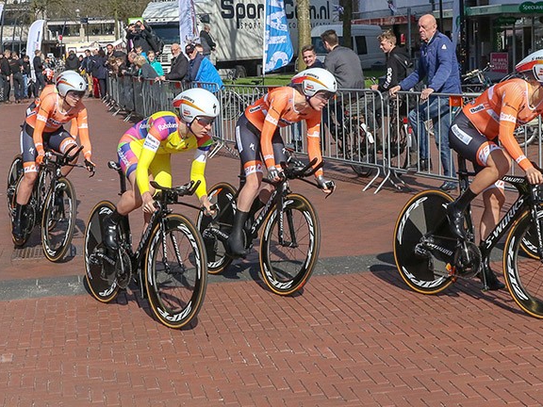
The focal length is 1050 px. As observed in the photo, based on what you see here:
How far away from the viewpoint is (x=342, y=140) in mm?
13754

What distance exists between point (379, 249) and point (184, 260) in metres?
3.03

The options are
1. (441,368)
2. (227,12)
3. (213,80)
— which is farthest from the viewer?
(227,12)

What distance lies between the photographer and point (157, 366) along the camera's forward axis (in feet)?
19.6

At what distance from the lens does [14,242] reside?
33.0 ft

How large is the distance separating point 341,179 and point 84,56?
39.5m

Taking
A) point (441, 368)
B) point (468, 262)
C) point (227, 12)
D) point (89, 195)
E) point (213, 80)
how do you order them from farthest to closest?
point (227, 12), point (213, 80), point (89, 195), point (468, 262), point (441, 368)

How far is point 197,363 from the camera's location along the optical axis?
6019 mm

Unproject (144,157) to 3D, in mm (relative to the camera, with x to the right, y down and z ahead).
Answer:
(-829, -299, 6884)

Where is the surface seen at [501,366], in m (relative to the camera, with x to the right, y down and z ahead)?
(1.26, 0.90, 5.71)

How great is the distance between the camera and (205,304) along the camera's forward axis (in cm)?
748

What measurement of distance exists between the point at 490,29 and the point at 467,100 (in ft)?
138

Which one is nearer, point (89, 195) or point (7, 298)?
point (7, 298)

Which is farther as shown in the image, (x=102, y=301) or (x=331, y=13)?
(x=331, y=13)

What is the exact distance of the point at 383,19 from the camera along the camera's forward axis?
66.2 metres

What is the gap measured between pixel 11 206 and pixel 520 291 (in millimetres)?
5446

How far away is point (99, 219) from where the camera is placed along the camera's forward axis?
752 cm

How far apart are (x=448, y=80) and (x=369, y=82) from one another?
1011 inches

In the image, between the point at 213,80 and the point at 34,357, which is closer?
the point at 34,357

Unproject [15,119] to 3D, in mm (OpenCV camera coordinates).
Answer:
(-7476, -2467, 30899)

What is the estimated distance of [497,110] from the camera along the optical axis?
281 inches

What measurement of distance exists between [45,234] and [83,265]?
49 centimetres

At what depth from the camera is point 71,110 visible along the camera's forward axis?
31.2ft
